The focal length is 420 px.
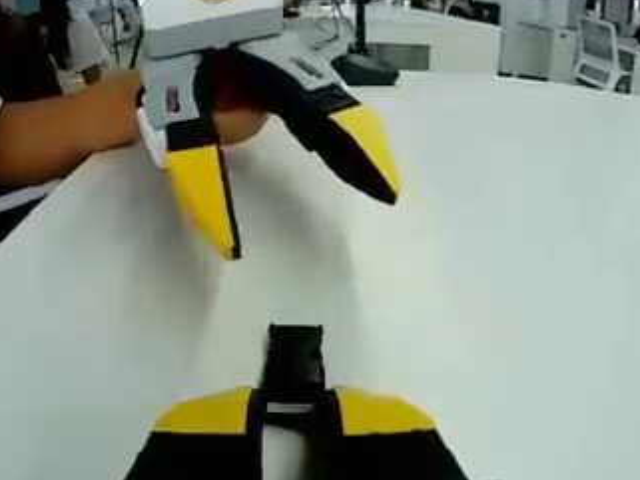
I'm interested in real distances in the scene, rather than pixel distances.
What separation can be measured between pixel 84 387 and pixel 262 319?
0.07m

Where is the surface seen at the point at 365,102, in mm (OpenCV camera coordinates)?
(50, -147, 438)

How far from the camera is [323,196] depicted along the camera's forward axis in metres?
0.25

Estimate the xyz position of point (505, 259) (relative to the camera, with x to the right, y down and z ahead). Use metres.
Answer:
(0.091, 0.011, 0.195)

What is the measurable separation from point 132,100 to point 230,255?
0.24 m

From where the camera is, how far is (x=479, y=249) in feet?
0.67

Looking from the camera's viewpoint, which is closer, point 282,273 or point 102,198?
point 282,273

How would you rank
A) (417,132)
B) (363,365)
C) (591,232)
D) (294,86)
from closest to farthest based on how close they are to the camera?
(363,365)
(294,86)
(591,232)
(417,132)

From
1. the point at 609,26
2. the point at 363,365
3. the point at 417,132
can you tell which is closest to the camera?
the point at 363,365

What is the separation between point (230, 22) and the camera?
19.9 centimetres

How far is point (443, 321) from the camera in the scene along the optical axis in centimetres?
16.2

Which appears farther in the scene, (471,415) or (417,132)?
(417,132)

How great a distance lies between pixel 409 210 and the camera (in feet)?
0.78

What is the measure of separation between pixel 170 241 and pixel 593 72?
128.08 inches

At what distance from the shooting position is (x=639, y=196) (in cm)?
25.5

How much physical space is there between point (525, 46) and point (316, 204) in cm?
426.7

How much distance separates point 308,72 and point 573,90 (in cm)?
57.4

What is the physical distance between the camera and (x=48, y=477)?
97 millimetres

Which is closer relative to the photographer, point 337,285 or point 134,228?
point 337,285

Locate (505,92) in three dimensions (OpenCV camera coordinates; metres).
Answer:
(0.253, -0.195, 0.510)

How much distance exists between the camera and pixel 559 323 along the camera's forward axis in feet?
0.51

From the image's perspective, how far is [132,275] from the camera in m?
0.18

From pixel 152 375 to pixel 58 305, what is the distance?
0.07 meters
